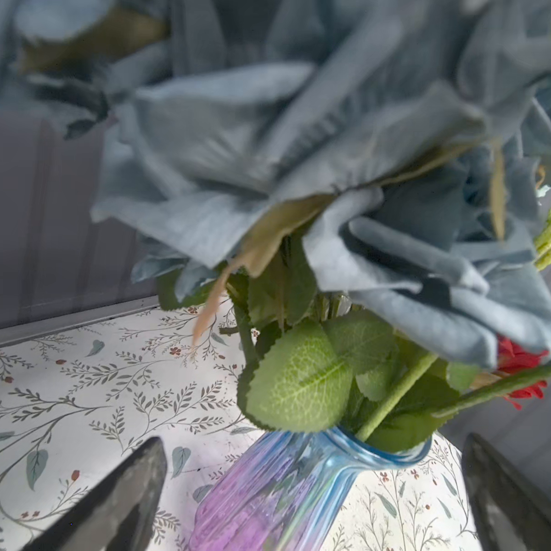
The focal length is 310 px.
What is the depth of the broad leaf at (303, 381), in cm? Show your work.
Real size ≈ 3.8 cm
Opposite edges: (282, 429), (325, 333)
Size in pixels = √((325 - 282)² + (429 - 333)²) = 105 px
Distance from the camera = focal length · real size / size in pixels = 310 · 3.8 / 105 = 11.2 cm
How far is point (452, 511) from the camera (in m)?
0.443
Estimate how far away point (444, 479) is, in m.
0.486
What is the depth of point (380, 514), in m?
0.387
